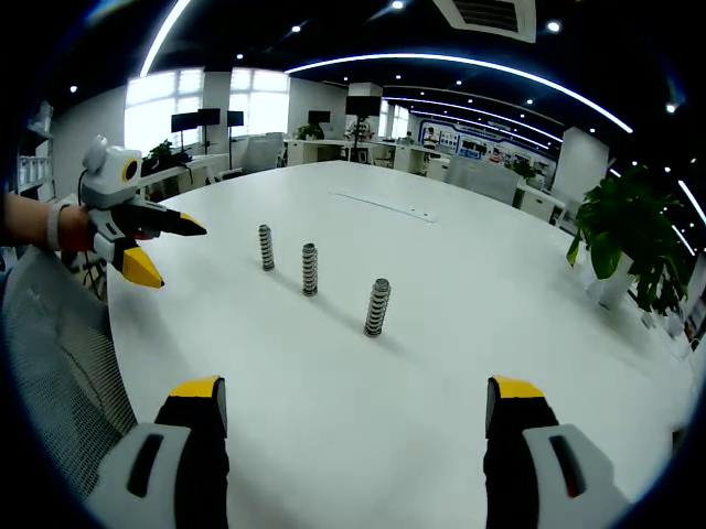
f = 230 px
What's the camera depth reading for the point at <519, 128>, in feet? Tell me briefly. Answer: Close to 15.5 feet.
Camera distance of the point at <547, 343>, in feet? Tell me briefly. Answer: About 0.7 feet from the camera.
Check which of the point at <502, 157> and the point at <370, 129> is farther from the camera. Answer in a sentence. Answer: The farther one is the point at <502, 157>.
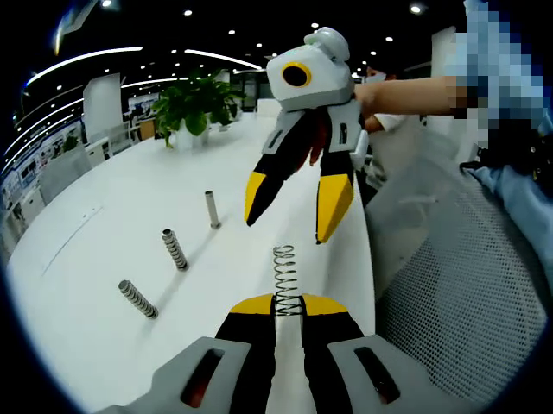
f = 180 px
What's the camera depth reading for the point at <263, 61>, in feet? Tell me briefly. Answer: Close to 15.1 feet.
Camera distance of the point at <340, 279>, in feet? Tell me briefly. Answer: About 0.7 feet from the camera.
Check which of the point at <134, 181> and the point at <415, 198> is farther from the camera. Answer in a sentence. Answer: The farther one is the point at <134, 181>.
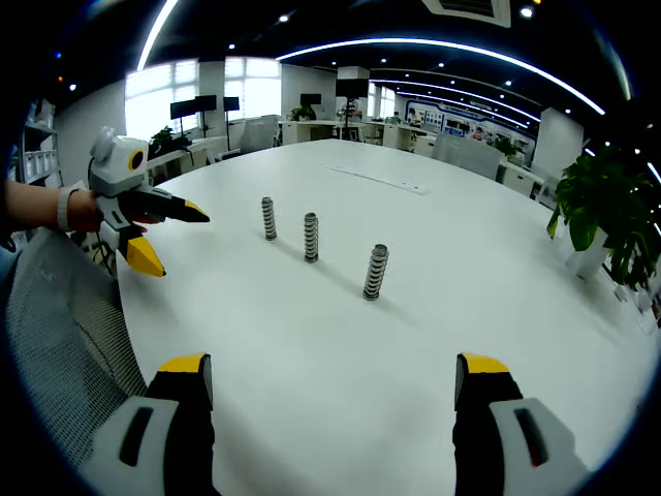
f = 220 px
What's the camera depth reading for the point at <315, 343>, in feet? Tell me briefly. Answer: Close to 0.6 feet.
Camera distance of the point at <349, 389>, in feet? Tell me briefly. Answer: About 0.5 feet from the camera.
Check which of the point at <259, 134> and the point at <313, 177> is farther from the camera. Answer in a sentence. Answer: The farther one is the point at <259, 134>.
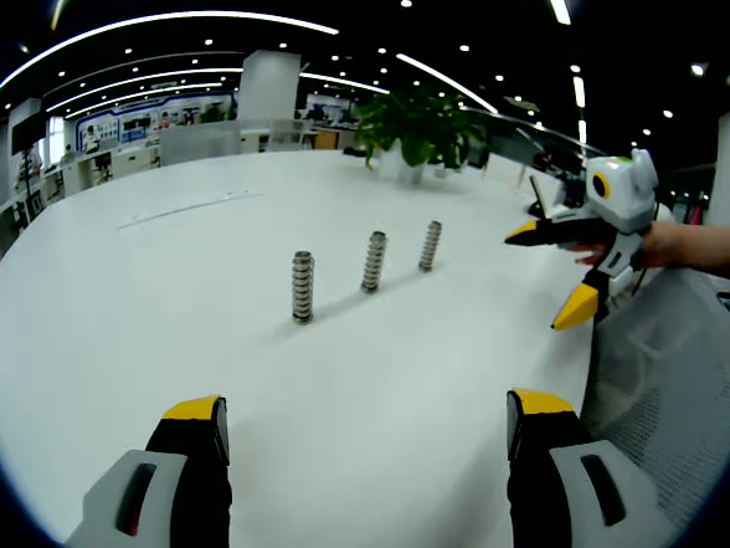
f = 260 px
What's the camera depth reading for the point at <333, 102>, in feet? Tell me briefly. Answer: Close to 18.8 feet.
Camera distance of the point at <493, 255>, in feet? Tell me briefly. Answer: About 1.3 feet from the camera.
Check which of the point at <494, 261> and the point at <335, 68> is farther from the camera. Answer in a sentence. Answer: The farther one is the point at <335, 68>.
